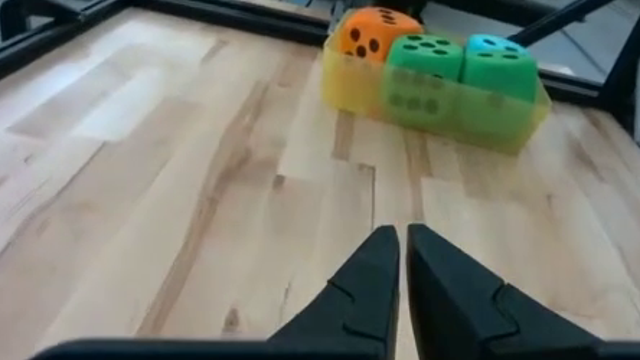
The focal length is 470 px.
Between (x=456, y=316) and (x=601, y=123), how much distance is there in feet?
2.278

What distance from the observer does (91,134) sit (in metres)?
0.414

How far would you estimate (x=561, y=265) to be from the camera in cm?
37.1

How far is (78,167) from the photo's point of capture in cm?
37.6

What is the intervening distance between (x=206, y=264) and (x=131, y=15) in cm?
46.9

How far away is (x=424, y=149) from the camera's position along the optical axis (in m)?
0.488

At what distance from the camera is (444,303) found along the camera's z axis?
74 millimetres

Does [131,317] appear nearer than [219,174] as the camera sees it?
Yes

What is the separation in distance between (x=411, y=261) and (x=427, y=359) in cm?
1.9

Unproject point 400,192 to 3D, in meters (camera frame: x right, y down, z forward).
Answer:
(0.073, 0.011, 0.417)

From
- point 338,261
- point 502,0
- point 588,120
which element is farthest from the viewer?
point 502,0

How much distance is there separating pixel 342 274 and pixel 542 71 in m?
0.747

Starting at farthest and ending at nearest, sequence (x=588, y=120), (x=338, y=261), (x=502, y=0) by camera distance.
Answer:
(x=502, y=0) > (x=588, y=120) > (x=338, y=261)

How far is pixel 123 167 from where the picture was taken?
15.16 inches

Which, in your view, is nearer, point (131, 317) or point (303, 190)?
point (131, 317)

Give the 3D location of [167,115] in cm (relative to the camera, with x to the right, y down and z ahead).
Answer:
(-14.4, -6.2, 45.8)

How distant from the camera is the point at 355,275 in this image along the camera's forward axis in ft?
0.256

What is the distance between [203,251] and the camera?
1.073 ft

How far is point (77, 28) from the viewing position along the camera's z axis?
560mm

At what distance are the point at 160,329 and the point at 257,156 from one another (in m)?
0.189

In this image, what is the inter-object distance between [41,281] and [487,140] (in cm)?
42.2

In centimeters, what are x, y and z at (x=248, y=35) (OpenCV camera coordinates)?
(-10.0, -20.5, 66.2)

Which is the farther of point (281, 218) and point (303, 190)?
point (303, 190)
